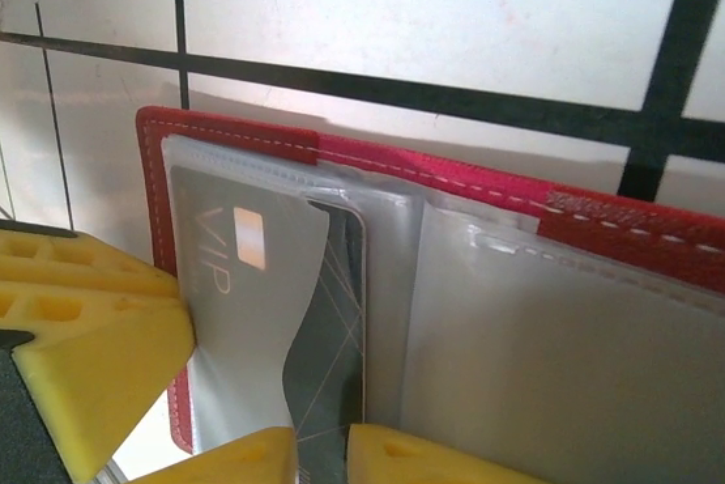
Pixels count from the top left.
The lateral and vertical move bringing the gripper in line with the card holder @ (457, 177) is 18 millimeters right and 51 millimeters up.
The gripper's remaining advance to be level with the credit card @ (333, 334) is 9 millimeters.
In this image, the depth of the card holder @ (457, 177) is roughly 71 millimeters.
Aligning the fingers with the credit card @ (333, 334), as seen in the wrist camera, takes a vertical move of 19 millimeters up.
